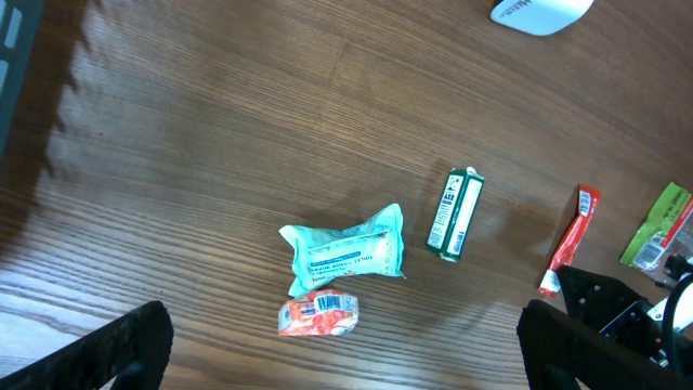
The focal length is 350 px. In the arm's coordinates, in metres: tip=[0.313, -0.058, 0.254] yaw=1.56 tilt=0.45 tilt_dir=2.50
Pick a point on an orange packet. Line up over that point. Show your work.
Orange packet: pixel (318, 314)
Going straight down, the gripper lands at: (273, 204)
Offset right in the picture ≈ 0.037 m
Offset up in the picture ≈ -0.100 m
Picture right, in the arm's axes = (cos(yaw), sin(yaw)) = (cos(1.56), sin(1.56)) = (0.011, 1.000)
Picture up, in the arm's axes = (-sin(yaw), cos(yaw)) = (-1.000, 0.011)
Move = offset right · picture right + offset up · picture up = 0.037 · (0.011, 1.000) + (-0.100) · (-1.000, 0.011) = (0.100, 0.036) m
New position = tip + move = (0.313, -0.058) + (0.100, 0.036) = (0.413, -0.022) m
Distance to move = √(0.100² + 0.036²) = 0.106 m
Lined up before moving (within 0.02 m)? 0.106 ≥ 0.02, so no
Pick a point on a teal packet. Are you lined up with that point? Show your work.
Teal packet: pixel (362, 249)
Going straight down, the gripper lands at: (273, 204)
Offset right in the picture ≈ 0.079 m
Offset up in the picture ≈ -0.040 m
Picture right, in the arm's axes = (cos(yaw), sin(yaw)) = (cos(1.56), sin(1.56)) = (0.011, 1.000)
Picture up, in the arm's axes = (-sin(yaw), cos(yaw)) = (-1.000, 0.011)
Move = offset right · picture right + offset up · picture up = 0.079 · (0.011, 1.000) + (-0.040) · (-1.000, 0.011) = (0.041, 0.079) m
New position = tip + move = (0.313, -0.058) + (0.041, 0.079) = (0.354, 0.021) m
Distance to move = √(0.041² + 0.079²) = 0.089 m
Lined up (within 0.02 m)? 0.089 ≥ 0.02, so no
